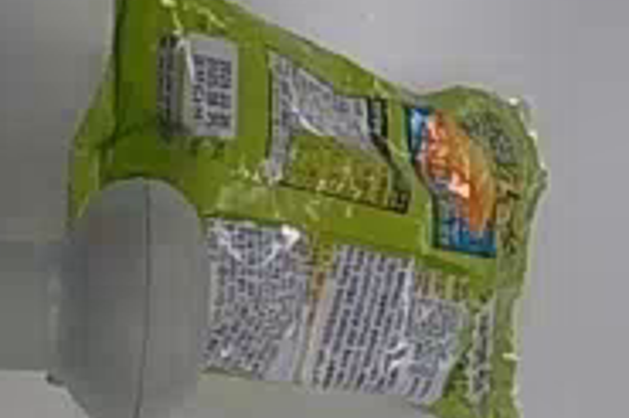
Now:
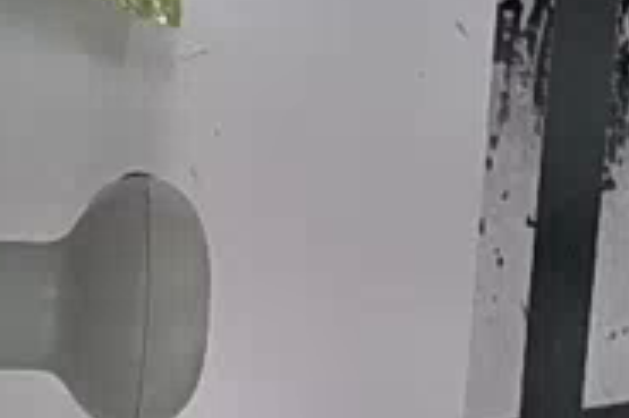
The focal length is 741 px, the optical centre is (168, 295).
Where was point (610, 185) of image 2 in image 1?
out of view
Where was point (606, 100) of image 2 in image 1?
out of view
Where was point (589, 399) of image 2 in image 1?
out of view
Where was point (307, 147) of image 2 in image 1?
out of view
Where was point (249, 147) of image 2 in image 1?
out of view
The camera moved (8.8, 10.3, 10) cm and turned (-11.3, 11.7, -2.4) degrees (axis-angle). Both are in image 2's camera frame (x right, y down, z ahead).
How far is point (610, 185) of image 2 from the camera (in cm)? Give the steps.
In image 1: out of view, so can't triangulate
Depth ~ 206.4 cm
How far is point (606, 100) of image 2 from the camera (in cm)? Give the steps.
In image 1: out of view, so can't triangulate
Depth ~ 201.5 cm
